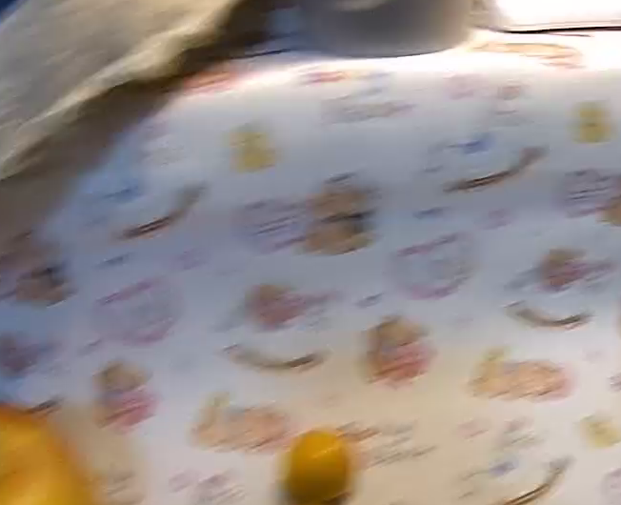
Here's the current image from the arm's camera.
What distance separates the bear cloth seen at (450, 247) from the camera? Maybe 9.6 in.
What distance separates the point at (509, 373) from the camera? Maybe 10.1 in.
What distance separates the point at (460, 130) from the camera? Maybe 8.4 in.
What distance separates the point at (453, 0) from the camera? Maybe 8.3 in.
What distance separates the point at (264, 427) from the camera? Maybe 10.0 in.
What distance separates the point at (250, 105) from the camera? Maybe 8.2 in.
